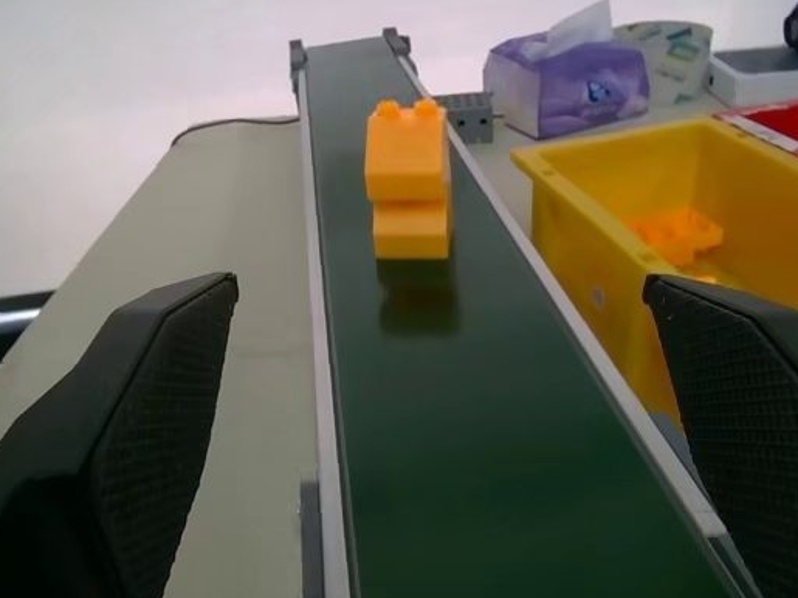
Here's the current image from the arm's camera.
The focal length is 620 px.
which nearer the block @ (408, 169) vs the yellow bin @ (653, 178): block
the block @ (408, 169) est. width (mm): 31
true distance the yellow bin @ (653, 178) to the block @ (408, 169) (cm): 18.7
